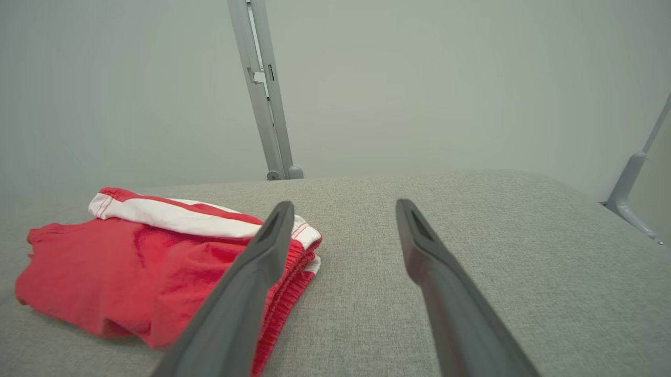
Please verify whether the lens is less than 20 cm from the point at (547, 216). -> No
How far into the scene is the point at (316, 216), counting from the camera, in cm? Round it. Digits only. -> 29
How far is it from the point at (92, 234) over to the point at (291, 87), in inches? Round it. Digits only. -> 19
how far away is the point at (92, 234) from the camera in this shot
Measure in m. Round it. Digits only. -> 0.24
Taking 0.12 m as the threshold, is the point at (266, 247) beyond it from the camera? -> No
